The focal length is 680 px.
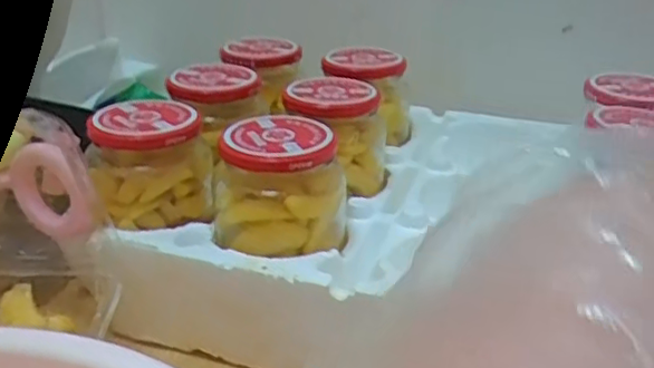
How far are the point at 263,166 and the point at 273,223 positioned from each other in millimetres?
37

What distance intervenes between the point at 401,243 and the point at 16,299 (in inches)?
9.43

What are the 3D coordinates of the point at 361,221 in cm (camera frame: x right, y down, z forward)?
(2.3, 2.5, 46.2)

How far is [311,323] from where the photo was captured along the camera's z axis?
39.3 cm

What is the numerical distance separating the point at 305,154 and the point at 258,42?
24.0cm

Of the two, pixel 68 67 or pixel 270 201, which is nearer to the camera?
pixel 270 201

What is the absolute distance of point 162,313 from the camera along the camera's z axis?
42.8 cm

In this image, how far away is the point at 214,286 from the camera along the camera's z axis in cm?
40.6

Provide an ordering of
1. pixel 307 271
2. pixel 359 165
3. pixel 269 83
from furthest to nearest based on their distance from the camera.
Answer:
pixel 269 83 > pixel 359 165 > pixel 307 271

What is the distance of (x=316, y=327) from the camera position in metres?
0.394

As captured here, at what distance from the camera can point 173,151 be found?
0.425 metres

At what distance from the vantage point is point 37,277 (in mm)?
413

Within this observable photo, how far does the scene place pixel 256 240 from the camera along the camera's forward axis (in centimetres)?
41.4

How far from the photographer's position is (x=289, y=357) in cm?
41.1

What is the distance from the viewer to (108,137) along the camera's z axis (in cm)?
42.0

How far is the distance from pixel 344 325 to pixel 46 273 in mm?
191

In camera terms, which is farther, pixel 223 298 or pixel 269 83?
pixel 269 83

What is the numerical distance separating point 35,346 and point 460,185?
1.088 feet

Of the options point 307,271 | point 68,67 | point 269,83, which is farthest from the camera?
point 68,67

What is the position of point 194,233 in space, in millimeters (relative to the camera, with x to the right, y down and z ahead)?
(-83, 31, 428)

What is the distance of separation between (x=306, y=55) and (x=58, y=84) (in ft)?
0.871

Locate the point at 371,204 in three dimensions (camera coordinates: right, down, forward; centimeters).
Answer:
(3.1, 1.5, 48.2)

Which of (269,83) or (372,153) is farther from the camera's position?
(269,83)
